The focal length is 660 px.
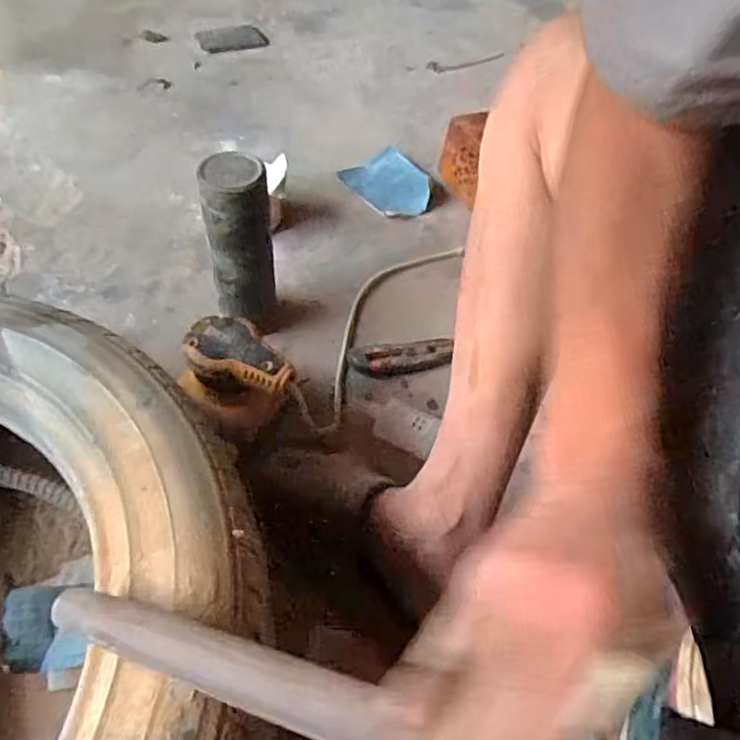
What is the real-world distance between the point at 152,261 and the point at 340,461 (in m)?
0.381

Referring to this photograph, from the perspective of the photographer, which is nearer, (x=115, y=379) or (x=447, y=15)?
(x=115, y=379)

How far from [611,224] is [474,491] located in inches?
9.62

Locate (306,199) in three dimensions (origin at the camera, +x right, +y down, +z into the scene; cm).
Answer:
(-9.0, -24.3, 93.9)

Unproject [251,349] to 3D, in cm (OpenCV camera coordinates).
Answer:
(-10.9, -1.9, 60.9)

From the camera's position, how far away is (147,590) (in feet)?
1.274

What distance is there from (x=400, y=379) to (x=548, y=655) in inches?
19.51

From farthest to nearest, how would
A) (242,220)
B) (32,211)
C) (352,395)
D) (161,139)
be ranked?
(161,139) → (32,211) → (352,395) → (242,220)

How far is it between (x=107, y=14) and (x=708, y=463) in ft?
4.303

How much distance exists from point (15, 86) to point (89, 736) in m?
1.055

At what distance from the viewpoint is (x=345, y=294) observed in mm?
836

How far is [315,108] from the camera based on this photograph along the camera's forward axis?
111.1 cm

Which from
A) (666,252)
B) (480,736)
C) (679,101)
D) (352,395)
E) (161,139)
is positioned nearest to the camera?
(480,736)

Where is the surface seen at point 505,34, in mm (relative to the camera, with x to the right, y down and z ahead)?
(272, -676, 1326)

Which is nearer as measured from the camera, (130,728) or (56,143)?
(130,728)

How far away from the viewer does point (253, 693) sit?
310mm

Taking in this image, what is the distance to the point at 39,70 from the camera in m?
1.086

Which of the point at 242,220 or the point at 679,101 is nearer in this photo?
the point at 679,101

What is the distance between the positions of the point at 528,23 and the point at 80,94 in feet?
2.906

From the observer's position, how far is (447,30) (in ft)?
4.223

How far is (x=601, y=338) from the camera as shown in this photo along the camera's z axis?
346mm

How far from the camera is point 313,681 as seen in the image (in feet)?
0.999

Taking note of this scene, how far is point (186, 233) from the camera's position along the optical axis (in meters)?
0.886
